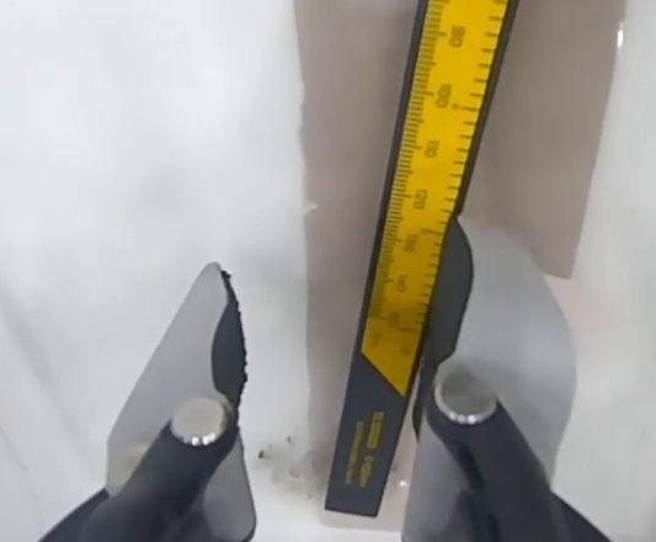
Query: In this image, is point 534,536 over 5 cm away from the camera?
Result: Yes
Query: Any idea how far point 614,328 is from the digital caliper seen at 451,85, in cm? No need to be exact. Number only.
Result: 7
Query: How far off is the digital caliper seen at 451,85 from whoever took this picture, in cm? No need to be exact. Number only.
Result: 10
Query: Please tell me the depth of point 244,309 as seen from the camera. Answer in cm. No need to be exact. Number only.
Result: 15
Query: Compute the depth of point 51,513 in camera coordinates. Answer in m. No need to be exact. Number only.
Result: 0.21
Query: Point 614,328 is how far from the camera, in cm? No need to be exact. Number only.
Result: 14
